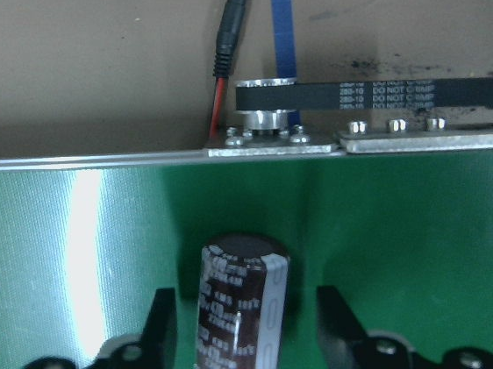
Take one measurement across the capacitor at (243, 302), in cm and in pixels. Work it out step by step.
True span ≈ 3.0 cm
Endpoints: (198, 299), (283, 305)
Span in pixels = sqrt((283 - 198)^2 + (305 - 299)^2) = 85 px
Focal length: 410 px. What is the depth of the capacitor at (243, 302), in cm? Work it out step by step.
Distance = focal length * true span / span in pixels = 410 * 3.0 / 85 = 14.5 cm
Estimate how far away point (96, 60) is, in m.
0.212
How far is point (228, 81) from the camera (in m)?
0.208
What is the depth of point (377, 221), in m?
0.152
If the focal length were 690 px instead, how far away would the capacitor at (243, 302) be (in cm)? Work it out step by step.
Distance = focal length * true span / span in pixels = 690 * 3.0 / 85 = 24.4 cm
